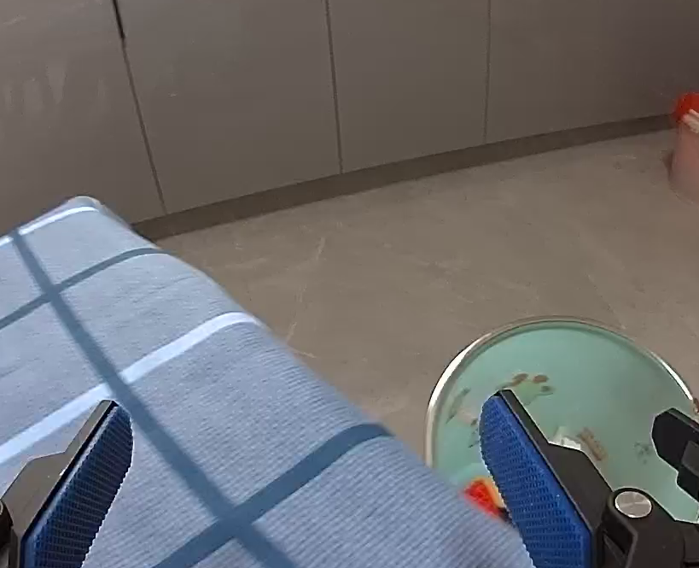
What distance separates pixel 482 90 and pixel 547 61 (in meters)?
0.220

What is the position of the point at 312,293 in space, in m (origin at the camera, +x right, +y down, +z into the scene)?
(-0.073, 0.019, 1.053)

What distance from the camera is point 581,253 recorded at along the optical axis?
3.649 feet

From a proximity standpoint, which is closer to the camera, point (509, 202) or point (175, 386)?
point (175, 386)

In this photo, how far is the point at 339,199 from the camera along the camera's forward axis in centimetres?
129.9

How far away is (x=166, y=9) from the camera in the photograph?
871 mm

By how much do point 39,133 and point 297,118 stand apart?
562 millimetres

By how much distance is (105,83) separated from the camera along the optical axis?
0.914 m

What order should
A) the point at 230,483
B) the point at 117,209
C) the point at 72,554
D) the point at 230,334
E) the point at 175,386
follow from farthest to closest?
1. the point at 117,209
2. the point at 230,334
3. the point at 175,386
4. the point at 230,483
5. the point at 72,554

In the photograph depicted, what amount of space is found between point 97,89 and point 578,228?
1.113 m

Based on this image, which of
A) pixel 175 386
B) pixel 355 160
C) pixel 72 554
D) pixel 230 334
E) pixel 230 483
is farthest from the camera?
pixel 355 160

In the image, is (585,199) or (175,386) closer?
(175,386)

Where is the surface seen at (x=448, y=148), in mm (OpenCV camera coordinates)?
(258, -345, 1310)

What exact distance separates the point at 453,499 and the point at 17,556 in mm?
177

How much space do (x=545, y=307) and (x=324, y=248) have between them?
489 millimetres

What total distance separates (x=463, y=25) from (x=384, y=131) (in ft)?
1.059

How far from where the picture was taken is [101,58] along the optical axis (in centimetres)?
88.3

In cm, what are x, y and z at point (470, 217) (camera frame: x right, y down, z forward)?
(29.0, -15.6, 122.7)

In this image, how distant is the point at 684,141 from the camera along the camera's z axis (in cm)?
118.2

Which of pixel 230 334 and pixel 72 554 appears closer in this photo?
pixel 72 554

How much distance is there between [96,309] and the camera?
29.6cm

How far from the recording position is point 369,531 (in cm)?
19.0

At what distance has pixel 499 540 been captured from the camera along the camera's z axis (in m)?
0.185
